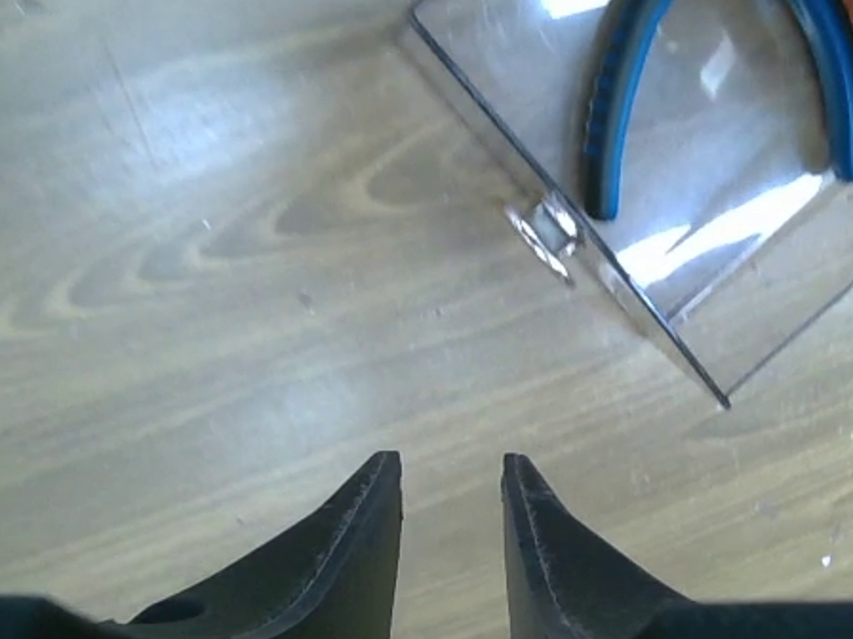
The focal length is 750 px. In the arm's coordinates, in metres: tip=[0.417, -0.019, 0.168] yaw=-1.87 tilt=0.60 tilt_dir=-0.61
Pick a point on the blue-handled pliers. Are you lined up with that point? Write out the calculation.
Blue-handled pliers: at (604, 137)
Spot straight below the gripper: (386, 309)
Gap right in the image ≈ 0.076 m
Gap up in the image ≈ 0.063 m
Image right, in the arm's axes = (cos(yaw), sin(yaw)) = (cos(-1.87), sin(-1.87)) = (-0.295, -0.956)
Image up, in the arm's axes = (-sin(yaw), cos(yaw)) = (0.956, -0.295)
Move = gap right × image right + gap up × image up = 0.076 × (-0.295, -0.956) + 0.063 × (0.956, -0.295) = (0.038, -0.091) m
New position = tip + move = (0.417, -0.019) + (0.038, -0.091) = (0.455, -0.110) m
Length of the move = √(0.038² + (-0.091)²) = 0.099 m
Lined up (within 0.02 m)? 0.099 ≥ 0.02, so no
